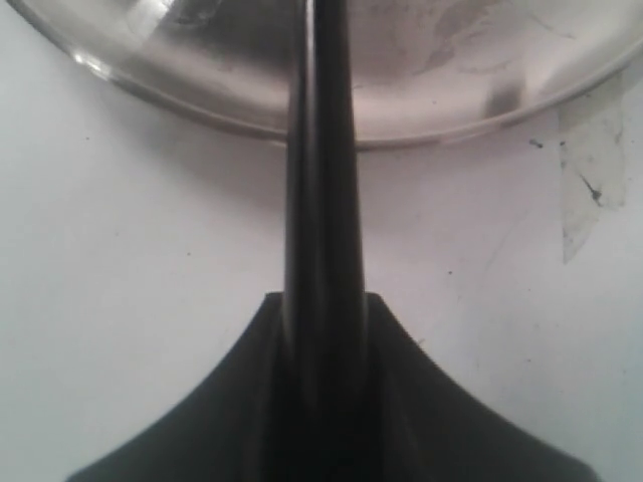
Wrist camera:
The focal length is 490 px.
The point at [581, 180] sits 15.2 centimeters from the camera.
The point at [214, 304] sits 14.7 centimeters from the camera.
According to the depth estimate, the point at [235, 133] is 15.0 centimeters from the camera.
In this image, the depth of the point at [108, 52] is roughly 14.4 centimeters.
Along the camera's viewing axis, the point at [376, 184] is 15.1 centimeters out.
